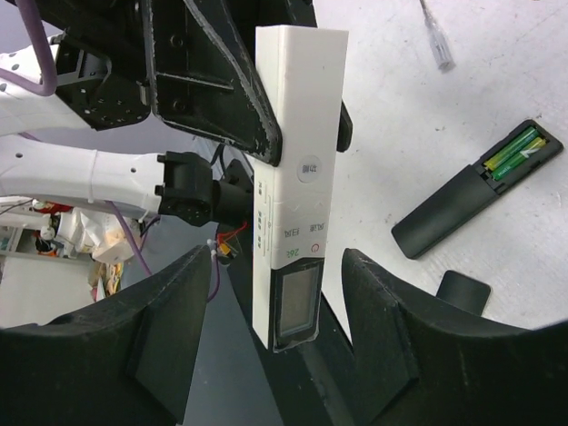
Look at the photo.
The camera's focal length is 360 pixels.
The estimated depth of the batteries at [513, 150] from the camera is 0.284 m.
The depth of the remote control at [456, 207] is 0.309 m.
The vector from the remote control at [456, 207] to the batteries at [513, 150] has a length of 0.062 m.
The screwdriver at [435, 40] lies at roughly 0.369 m from the camera.
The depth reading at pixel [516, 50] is 0.309 m.
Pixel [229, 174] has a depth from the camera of 0.612 m.
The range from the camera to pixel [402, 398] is 0.079 m.
